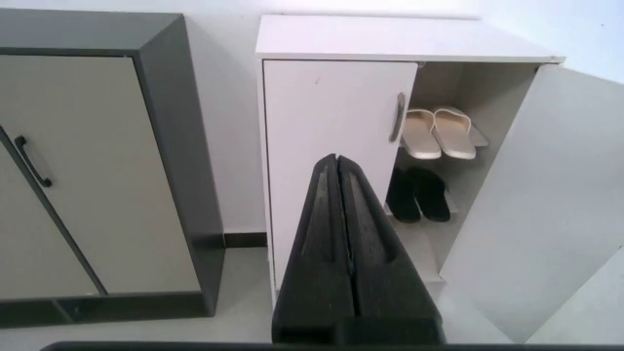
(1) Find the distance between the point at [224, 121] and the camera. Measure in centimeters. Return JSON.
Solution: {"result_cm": 86.1}
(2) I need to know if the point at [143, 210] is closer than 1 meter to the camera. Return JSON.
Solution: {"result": true}
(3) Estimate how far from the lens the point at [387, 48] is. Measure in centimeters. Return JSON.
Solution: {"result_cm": 54.4}
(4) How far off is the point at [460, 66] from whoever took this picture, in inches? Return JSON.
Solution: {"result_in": 30.9}
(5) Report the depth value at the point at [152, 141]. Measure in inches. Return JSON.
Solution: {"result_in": 23.1}
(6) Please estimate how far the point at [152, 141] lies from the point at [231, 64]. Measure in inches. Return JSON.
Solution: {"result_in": 11.8}
